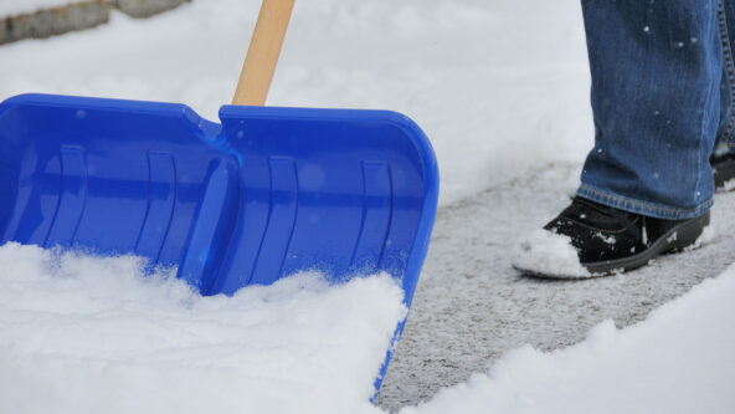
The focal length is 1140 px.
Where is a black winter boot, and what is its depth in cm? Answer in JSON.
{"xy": [601, 241], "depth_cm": 152.6}
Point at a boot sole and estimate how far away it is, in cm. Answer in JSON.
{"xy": [646, 256], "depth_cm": 154.3}
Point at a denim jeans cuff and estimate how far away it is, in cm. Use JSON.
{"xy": [642, 204], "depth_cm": 155.2}
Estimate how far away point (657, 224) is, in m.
1.560
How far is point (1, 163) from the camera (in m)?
1.392
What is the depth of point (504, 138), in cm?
206.4
